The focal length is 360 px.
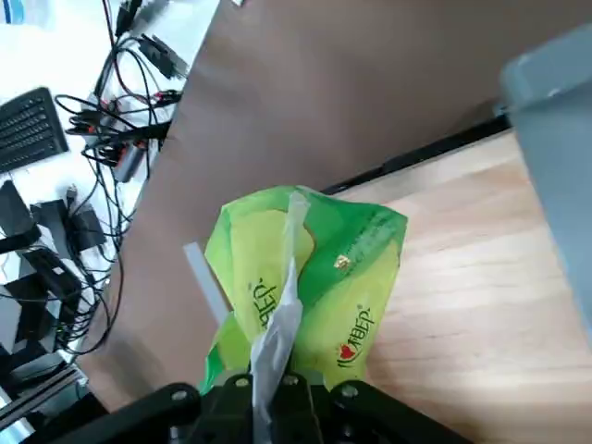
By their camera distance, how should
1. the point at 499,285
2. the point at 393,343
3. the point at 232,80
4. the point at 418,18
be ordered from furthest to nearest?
the point at 232,80 > the point at 418,18 > the point at 393,343 > the point at 499,285

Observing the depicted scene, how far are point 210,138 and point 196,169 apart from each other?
68 mm

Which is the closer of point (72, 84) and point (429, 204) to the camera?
point (429, 204)

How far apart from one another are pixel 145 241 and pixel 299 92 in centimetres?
47.2

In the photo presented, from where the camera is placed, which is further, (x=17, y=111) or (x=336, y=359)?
(x=17, y=111)

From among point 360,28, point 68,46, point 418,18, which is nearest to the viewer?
point 418,18

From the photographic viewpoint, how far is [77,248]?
88.4cm

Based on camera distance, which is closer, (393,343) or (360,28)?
(393,343)

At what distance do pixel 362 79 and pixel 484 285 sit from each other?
1.005ft

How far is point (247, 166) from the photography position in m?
0.60

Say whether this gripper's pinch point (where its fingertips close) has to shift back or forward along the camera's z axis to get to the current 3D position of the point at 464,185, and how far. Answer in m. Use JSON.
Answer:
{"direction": "forward", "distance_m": 0.140}

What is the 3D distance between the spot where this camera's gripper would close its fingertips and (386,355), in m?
0.27

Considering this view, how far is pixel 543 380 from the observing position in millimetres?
314

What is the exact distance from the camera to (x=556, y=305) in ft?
0.95

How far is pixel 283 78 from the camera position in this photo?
526 mm

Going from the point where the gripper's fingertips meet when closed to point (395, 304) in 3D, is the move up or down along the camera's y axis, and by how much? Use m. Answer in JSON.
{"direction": "down", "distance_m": 0.027}

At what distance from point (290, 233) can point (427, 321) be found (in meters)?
0.26

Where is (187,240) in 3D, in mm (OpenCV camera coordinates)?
(-217, 33, 707)

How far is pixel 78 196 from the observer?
2.720 feet

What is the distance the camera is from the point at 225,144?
606 mm

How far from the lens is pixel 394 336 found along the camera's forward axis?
1.222 ft

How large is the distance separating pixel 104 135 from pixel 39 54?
258 millimetres

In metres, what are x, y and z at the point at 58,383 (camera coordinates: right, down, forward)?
(-0.718, 0.482, 1.070)

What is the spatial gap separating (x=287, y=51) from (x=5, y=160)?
2.799ft

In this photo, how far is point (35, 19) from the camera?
72.8 cm

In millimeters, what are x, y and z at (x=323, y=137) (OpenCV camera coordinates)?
(38, -126, 523)

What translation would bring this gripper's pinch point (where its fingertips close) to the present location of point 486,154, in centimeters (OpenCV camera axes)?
(12.6, -9.7, 6.6)
